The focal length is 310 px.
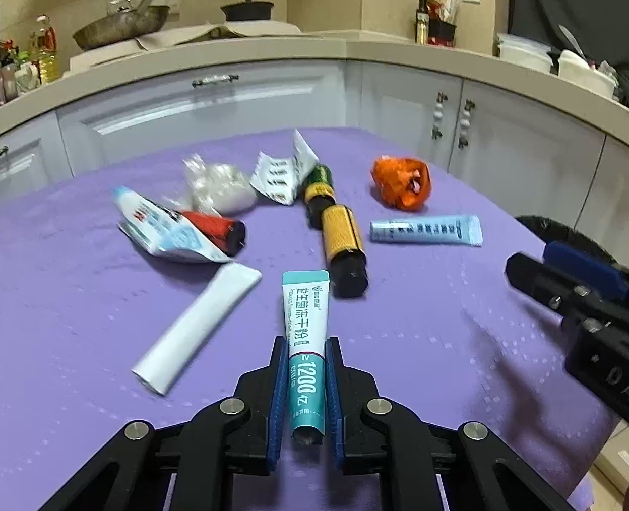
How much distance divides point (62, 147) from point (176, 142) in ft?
0.961

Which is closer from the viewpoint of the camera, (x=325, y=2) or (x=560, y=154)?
(x=560, y=154)

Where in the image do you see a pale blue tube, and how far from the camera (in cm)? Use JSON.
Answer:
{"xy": [425, 231], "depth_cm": 21.4}

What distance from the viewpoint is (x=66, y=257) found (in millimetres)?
205

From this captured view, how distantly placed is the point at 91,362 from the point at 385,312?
6.64 inches

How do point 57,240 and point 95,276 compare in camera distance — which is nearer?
point 95,276

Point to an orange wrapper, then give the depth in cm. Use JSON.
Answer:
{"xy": [402, 182], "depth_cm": 24.0}

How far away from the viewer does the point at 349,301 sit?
17.6cm

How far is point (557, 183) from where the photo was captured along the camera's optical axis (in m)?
0.470

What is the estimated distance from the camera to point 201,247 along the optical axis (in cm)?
18.8

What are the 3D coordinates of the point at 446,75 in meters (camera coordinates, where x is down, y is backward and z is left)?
(-0.419, -0.586, -0.305)

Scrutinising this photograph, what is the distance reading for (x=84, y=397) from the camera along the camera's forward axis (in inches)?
4.49

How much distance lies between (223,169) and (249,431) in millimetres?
223

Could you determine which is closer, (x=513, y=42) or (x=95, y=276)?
(x=95, y=276)

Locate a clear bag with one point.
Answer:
(218, 187)

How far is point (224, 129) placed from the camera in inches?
29.25

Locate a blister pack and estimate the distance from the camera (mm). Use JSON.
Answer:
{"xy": [281, 175], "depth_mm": 306}

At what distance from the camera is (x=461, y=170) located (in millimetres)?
667

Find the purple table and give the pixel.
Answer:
[29,328]

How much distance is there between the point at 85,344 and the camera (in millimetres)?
140

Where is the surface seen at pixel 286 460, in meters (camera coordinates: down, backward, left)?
(0.081, -0.104, 0.011)

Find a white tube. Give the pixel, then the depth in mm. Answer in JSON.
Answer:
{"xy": [198, 328], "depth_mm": 146}

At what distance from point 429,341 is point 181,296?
0.145 metres
